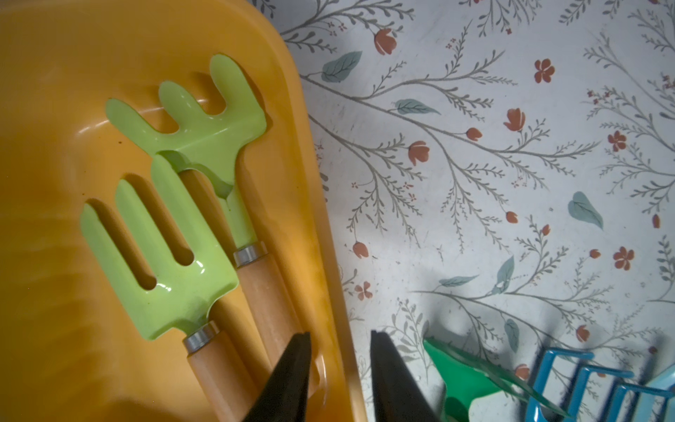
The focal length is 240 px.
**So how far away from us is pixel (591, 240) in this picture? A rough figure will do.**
About 7 in from the camera.

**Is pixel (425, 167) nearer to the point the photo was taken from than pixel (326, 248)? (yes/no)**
No.

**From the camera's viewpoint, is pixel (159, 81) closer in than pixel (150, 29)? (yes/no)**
No.

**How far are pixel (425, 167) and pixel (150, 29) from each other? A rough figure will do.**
It's about 6 in.

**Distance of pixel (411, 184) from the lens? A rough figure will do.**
Pixel (411, 184) sits about 6 in away.

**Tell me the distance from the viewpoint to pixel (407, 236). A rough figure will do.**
Around 6 in.

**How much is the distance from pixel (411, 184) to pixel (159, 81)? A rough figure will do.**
They're about 6 in apart.

